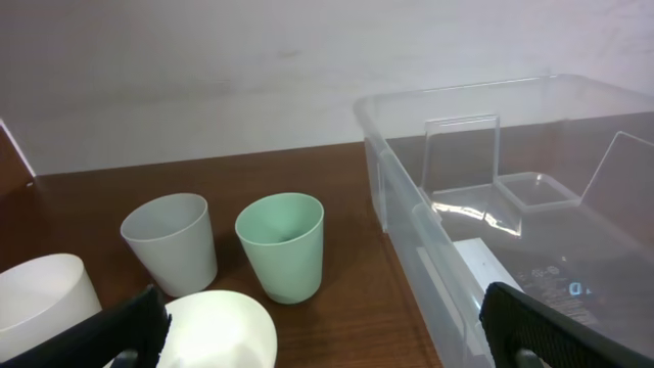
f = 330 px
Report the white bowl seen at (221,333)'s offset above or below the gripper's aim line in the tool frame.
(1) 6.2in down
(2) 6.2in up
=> 1
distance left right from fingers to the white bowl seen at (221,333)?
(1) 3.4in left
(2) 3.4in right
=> 1
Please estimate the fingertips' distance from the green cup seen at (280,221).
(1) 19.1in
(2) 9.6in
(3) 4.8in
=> 2
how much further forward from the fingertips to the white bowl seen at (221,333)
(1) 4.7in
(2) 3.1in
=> 1
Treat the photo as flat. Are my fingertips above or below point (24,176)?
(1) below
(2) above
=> 1
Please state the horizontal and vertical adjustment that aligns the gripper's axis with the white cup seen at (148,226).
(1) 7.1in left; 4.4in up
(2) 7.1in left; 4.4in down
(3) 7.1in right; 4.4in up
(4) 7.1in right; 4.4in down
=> 2
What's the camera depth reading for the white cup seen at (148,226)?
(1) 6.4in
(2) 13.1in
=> 2
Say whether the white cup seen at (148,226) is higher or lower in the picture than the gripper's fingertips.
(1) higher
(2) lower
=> 1
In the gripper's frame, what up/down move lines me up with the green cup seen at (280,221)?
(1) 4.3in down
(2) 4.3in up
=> 1
